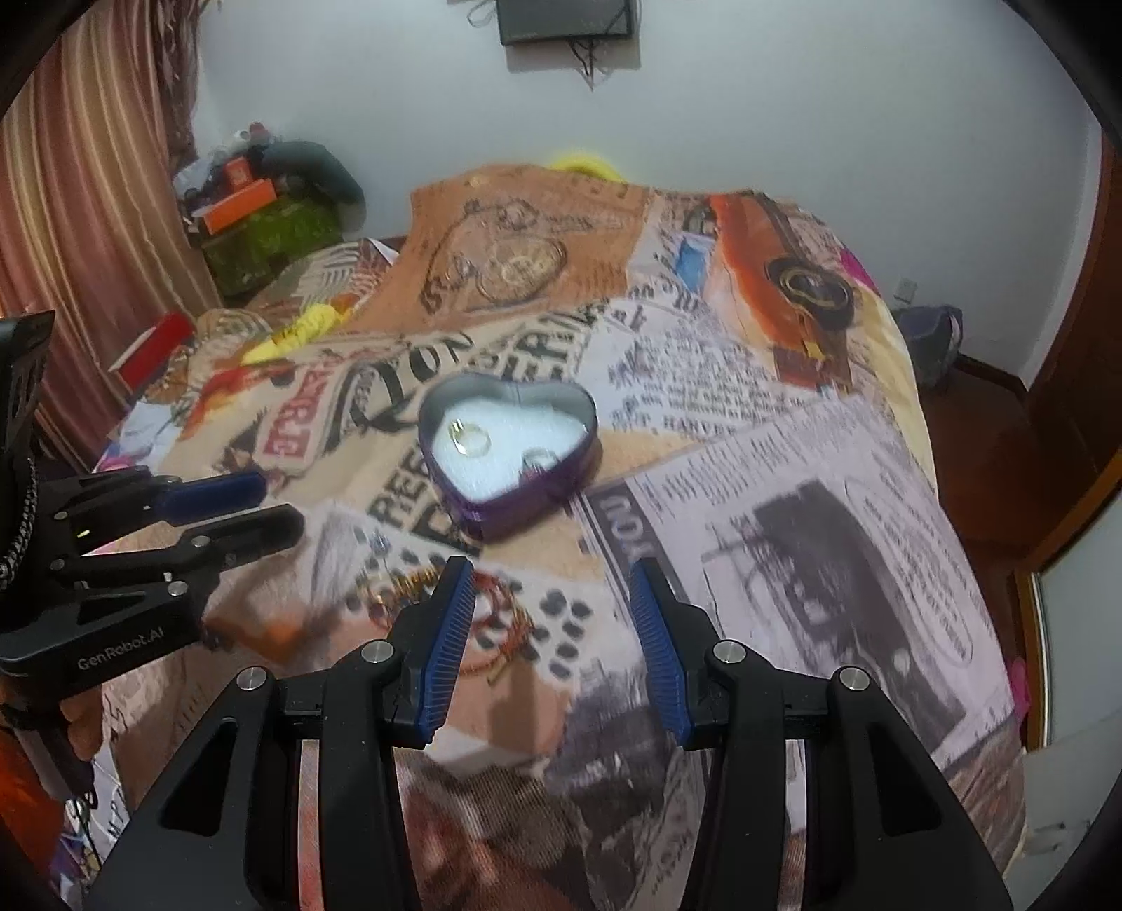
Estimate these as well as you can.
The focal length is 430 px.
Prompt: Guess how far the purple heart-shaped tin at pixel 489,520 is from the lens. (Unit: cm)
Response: 20.7 cm.

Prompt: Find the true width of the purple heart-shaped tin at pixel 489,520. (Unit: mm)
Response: 99 mm.

